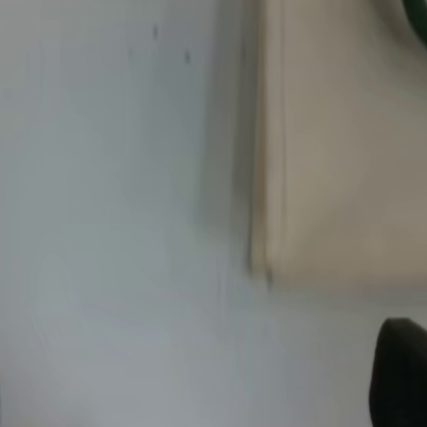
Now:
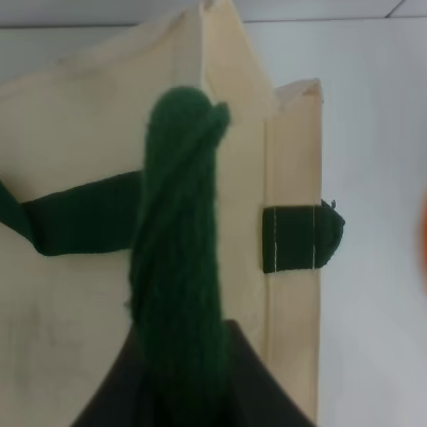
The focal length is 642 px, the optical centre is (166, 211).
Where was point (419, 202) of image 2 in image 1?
out of view
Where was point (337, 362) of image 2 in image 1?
out of view
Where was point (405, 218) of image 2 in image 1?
out of view
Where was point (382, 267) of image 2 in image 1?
out of view
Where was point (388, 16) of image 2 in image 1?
out of view
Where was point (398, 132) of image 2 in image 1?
out of view
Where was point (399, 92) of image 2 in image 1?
out of view
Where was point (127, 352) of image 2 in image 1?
on the gripper
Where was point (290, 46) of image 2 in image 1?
out of view
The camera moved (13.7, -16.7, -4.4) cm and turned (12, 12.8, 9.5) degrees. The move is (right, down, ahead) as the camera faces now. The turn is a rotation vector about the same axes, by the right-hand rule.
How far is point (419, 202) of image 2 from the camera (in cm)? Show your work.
Same point in image 1: out of view, so can't triangulate
Depth ~ 56.3 cm
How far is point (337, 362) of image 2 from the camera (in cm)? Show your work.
Same point in image 1: out of view, so can't triangulate
Depth ~ 51.6 cm
